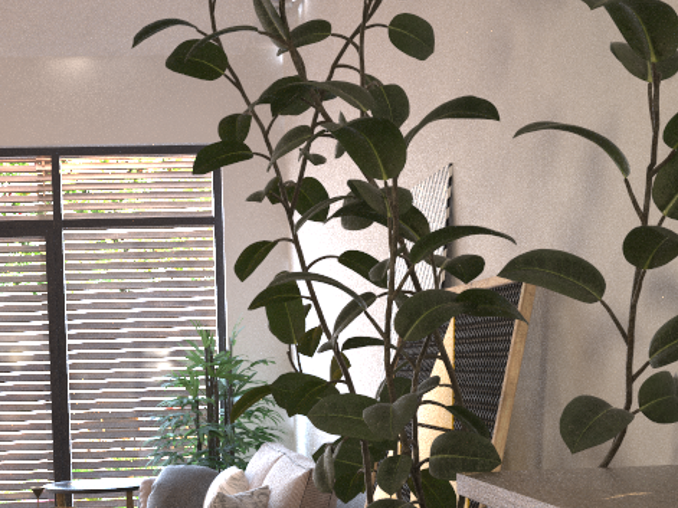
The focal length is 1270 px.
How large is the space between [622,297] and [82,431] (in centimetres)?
650

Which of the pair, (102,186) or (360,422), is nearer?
(360,422)

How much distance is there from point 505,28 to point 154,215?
219 inches

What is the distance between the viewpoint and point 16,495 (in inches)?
339

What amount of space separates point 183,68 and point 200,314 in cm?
571

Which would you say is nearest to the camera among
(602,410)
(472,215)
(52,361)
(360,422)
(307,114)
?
(602,410)

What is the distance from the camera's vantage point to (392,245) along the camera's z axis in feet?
7.88

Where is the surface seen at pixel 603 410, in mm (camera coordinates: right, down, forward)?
(453, 269, 2202)

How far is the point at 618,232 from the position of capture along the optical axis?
282cm

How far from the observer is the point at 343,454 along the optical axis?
3.18 metres

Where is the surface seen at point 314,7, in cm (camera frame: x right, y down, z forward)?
(-15, -137, 740)

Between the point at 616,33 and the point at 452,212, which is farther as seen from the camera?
the point at 452,212

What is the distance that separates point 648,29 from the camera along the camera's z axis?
7.16 feet

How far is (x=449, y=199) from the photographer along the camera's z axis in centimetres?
426

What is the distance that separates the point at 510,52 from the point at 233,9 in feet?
13.6

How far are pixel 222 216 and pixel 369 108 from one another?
6.51 meters

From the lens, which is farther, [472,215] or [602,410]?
[472,215]

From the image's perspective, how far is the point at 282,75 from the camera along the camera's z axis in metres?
8.99

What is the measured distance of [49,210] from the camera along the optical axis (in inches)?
348

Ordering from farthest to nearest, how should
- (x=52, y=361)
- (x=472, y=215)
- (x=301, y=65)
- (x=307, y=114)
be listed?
(x=52, y=361) → (x=307, y=114) → (x=472, y=215) → (x=301, y=65)

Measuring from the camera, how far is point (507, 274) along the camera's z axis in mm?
2318

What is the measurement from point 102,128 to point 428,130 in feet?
15.1

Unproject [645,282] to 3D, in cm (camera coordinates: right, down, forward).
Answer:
(63, 6, 267)
